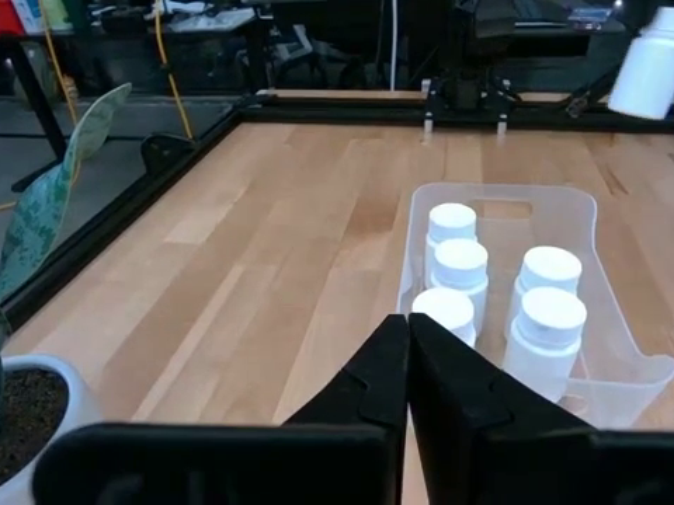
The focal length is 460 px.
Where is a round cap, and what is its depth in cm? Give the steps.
Location: (451, 216)
Opposite edges: (428, 223), (475, 223)
Apparent span = 475 - 428 = 47 px
Physical span ~ 3.5 cm
Depth = focal length * physical span / apparent span = 460 * 3.5 / 47 = 34.3 cm
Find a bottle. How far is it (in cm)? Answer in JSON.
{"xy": [548, 324], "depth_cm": 25.3}
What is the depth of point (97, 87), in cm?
321.6
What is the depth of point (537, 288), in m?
0.271
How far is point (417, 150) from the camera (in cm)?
63.4
